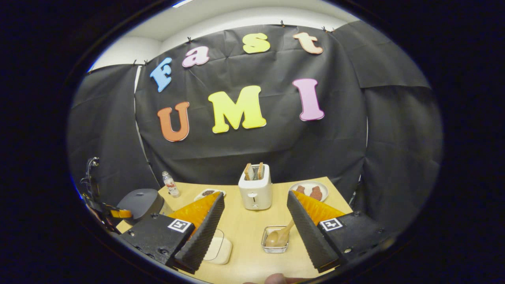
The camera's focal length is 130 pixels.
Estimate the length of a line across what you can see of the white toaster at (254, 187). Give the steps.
Real size ≈ 12.8 cm
Edges: (240, 189), (271, 185)
Size in the image = √((271 − 240)² + (189 − 185)²) = 31 px
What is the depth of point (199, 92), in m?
0.78
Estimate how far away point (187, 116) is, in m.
0.80
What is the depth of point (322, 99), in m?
0.70
